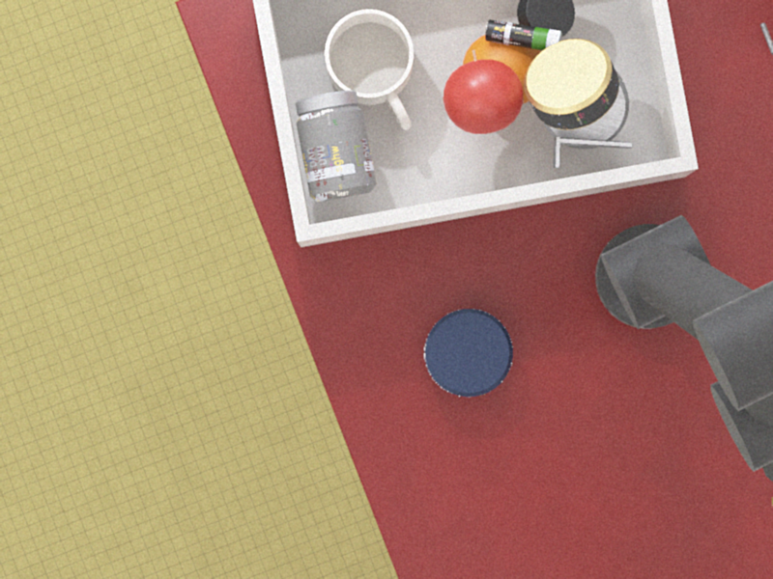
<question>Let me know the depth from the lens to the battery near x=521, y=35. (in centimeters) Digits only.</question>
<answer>289</answer>
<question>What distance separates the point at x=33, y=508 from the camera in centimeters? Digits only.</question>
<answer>388</answer>
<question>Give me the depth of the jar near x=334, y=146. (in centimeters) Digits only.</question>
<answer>286</answer>
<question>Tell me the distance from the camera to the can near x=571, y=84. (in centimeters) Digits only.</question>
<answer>284</answer>
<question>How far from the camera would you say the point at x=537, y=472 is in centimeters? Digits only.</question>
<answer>298</answer>
